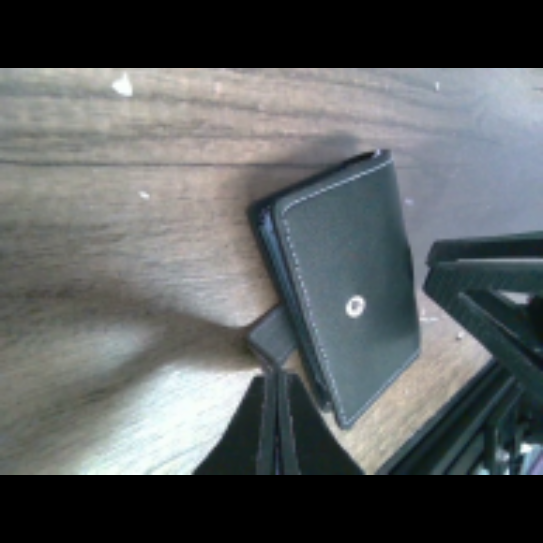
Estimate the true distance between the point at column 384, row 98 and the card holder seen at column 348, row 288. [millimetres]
108 mm.

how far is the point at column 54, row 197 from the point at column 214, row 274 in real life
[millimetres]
52 mm.

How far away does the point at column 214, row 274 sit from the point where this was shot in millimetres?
117 mm.

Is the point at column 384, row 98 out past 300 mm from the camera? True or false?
False.

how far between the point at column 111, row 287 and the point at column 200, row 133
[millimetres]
57 mm.

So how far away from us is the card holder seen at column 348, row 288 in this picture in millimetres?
132 mm.

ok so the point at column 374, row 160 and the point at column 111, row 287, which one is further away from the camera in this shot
The point at column 374, row 160.

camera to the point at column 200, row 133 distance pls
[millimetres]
109 mm.

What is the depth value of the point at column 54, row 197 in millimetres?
85 mm.

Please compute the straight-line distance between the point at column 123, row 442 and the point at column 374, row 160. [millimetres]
134 mm.

